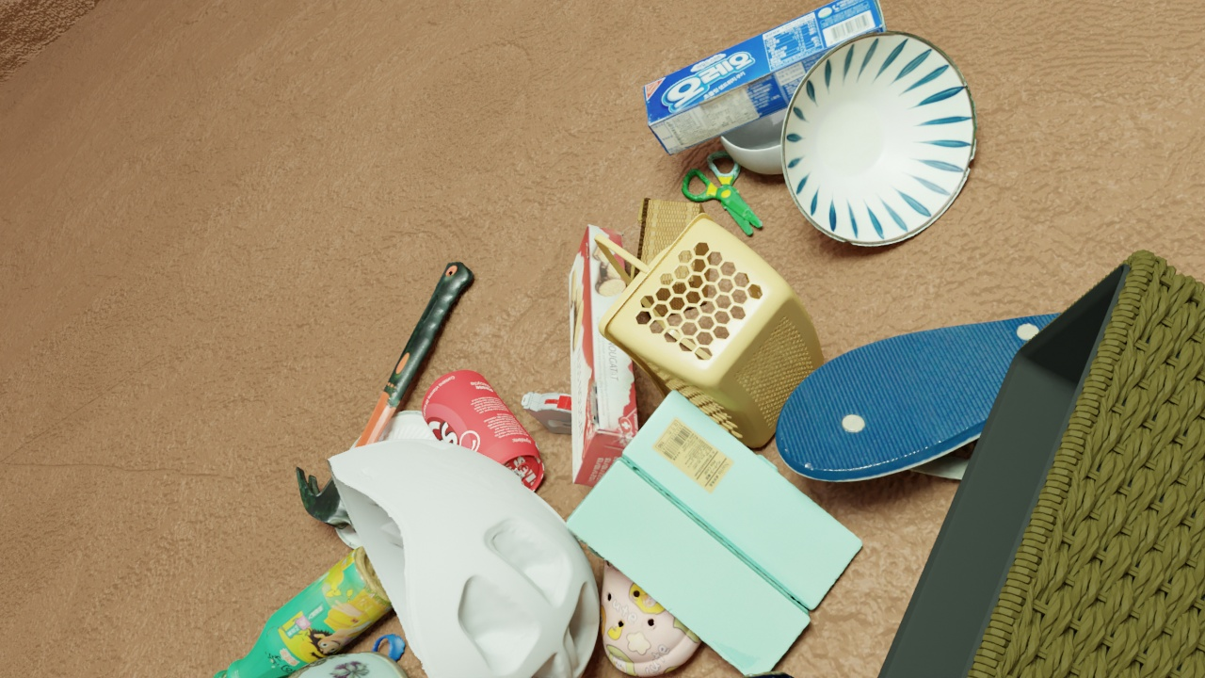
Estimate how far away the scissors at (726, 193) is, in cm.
87.8
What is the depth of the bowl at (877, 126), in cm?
76.0
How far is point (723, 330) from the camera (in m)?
0.648
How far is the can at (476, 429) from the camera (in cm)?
84.2
